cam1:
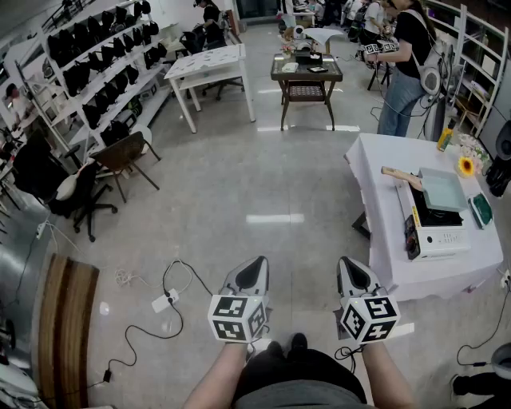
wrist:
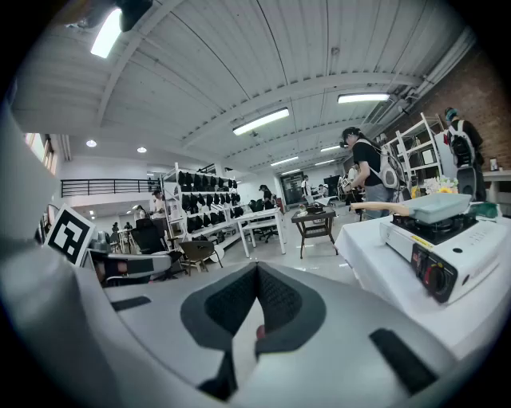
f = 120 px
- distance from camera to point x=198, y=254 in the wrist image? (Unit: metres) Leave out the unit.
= 1.69
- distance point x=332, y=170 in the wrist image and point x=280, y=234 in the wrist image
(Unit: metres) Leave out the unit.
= 4.55
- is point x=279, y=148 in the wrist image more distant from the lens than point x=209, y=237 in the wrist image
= yes
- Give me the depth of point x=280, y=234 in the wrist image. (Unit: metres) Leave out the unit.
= 2.15
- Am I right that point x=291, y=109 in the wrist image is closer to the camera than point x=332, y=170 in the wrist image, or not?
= yes
